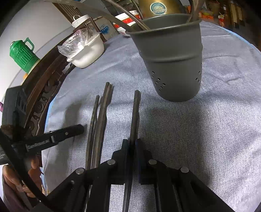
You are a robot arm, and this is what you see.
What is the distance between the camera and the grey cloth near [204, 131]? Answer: 8.9 centimeters
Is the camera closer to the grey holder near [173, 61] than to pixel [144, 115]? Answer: Yes
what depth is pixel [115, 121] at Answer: 15.3 centimeters
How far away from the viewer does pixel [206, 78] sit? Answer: 12.2 centimeters
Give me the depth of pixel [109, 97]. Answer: 19.0 centimeters
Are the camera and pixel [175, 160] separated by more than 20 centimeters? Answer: No
